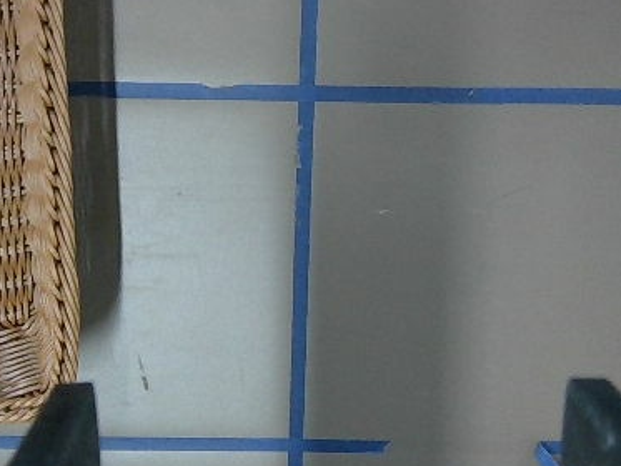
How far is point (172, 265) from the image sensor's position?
488 millimetres

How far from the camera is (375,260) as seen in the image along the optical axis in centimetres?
49.5

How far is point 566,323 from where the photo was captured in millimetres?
513

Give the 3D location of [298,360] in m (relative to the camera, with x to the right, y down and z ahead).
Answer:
(-0.008, 0.083, 0.508)

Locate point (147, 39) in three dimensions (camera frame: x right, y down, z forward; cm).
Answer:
(-9.7, -11.5, 45.5)

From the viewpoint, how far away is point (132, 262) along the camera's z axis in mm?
486

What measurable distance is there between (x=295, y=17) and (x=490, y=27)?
11.6 cm

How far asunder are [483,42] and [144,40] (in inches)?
7.95

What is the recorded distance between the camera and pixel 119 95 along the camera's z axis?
0.461 metres

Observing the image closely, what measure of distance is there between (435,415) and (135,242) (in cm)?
22.7

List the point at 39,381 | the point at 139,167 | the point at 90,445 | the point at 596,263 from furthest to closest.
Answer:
the point at 596,263 → the point at 139,167 → the point at 39,381 → the point at 90,445

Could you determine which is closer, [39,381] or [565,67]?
[39,381]

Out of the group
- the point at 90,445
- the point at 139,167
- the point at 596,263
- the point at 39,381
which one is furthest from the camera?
the point at 596,263

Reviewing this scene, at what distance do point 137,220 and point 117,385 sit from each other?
4.39 inches

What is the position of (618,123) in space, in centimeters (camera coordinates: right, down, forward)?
(18.8, -6.7, 48.5)

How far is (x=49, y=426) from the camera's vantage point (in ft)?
0.410

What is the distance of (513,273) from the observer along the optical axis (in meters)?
0.503

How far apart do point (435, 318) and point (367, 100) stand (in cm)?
14.7

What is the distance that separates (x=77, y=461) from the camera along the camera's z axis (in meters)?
0.128

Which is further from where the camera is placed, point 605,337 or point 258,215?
point 605,337

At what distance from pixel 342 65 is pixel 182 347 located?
20.4 cm

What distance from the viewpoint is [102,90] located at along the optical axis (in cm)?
46.0

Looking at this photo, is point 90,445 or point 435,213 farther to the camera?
point 435,213
